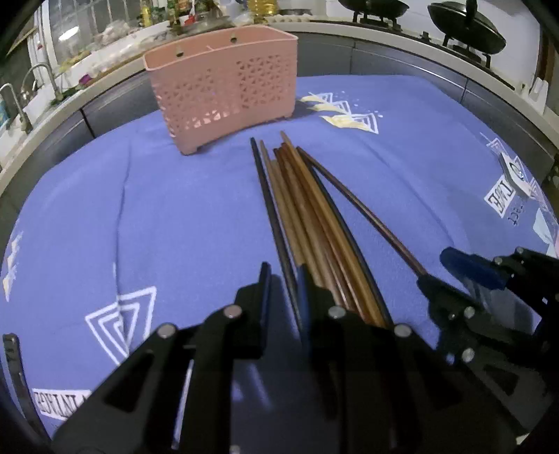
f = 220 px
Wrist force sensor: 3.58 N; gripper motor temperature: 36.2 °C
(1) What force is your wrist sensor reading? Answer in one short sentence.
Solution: My wrist force sensor reads 3.58 N.
(2) Figure out whether the single black chopstick located at (x=271, y=210) or the spot at pixel (x=314, y=285) is nearer the camera.
Solution: spot at pixel (x=314, y=285)
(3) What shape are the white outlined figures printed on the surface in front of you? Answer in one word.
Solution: Triangular
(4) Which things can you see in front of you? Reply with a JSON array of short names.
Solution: ["blue printed cloth", "chopsticks", "pink perforated basket", "black gripper", "stove", "black pans", "faucet", "countertop"]
(5) Could you estimate how far the spot at pixel (x=400, y=280) is from the camera in millimetres?
Solution: 126
(6) Estimate how far from the lens the blue printed cloth located at (x=140, y=210) is. (in millimetres)
Solution: 163
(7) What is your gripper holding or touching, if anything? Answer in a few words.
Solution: A dark chopstick
(8) Please compute the straight-line distance between the single black chopstick located at (x=271, y=210) and the spot at pixel (x=150, y=62). (in millimetres)
Solution: 227
